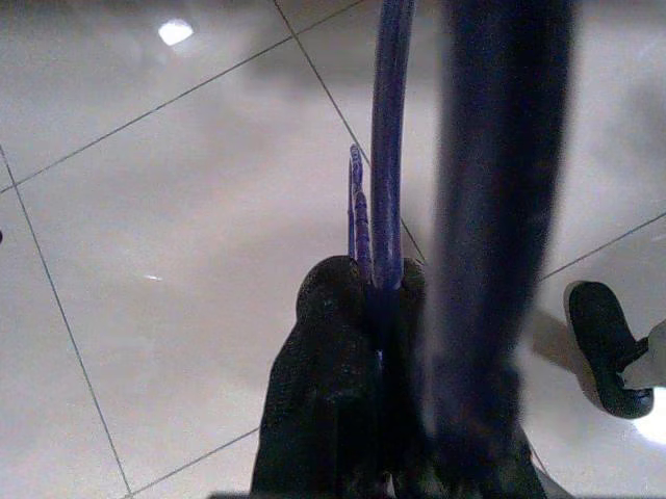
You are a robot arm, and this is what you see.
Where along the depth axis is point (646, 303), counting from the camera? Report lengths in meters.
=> Approximately 0.606m
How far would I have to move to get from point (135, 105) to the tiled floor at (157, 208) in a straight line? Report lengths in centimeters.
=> Approximately 21.2cm
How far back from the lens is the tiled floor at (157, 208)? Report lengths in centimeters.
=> Approximately 72.7cm
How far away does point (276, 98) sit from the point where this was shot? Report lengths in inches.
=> Approximately 29.0in
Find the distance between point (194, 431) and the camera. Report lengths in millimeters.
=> Approximately 649mm
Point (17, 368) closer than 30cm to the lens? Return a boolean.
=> False
